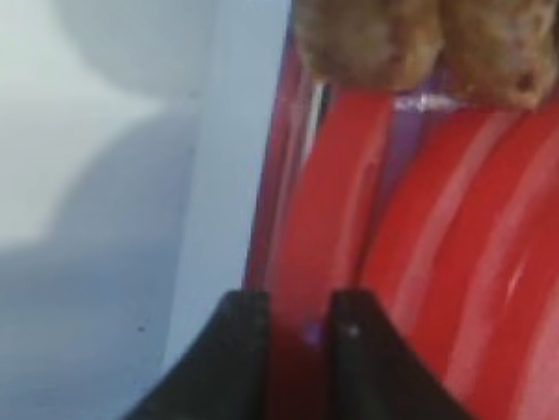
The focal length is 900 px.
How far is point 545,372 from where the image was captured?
158mm

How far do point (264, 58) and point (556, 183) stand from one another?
60 mm

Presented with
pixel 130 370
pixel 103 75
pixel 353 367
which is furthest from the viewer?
pixel 130 370

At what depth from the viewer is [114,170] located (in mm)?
177

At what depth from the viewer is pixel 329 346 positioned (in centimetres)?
11.0

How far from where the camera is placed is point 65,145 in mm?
174

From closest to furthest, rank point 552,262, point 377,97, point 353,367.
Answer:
1. point 353,367
2. point 377,97
3. point 552,262

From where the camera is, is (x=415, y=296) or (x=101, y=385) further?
(x=101, y=385)

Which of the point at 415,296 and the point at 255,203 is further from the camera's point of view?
the point at 255,203

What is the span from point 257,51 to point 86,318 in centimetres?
6.4

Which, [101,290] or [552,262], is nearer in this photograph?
[552,262]

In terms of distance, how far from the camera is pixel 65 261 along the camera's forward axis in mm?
181

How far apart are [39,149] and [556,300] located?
0.10 meters

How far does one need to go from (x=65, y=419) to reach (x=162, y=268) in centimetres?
3.8

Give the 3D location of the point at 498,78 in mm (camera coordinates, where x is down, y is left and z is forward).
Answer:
(-18, -31, 126)

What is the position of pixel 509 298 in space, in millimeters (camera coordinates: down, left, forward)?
(15, -38, 151)

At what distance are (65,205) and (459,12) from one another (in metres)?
0.09

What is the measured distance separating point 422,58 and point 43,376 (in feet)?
0.36

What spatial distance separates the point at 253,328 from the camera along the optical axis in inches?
4.16

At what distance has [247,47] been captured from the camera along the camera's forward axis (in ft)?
0.57

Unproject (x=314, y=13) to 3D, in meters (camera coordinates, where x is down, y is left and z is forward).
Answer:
(-0.023, -0.004, 0.106)

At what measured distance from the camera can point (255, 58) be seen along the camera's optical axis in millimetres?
175

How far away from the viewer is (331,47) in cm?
10.9
